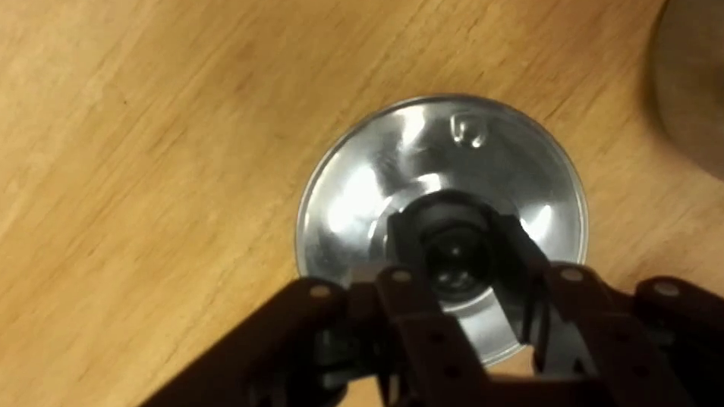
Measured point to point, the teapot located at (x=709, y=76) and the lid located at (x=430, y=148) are 10.3 cm apart.
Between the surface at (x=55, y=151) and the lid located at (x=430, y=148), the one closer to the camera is the lid located at (x=430, y=148).
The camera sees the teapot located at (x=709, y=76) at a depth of 19.0 cm.
